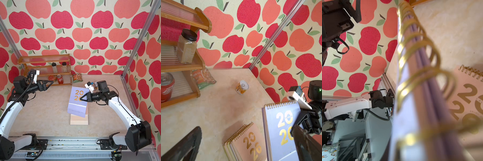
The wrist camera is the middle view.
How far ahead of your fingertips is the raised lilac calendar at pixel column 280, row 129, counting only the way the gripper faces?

That'd be 10.2 centimeters.

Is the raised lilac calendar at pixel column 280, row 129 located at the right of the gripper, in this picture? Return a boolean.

True

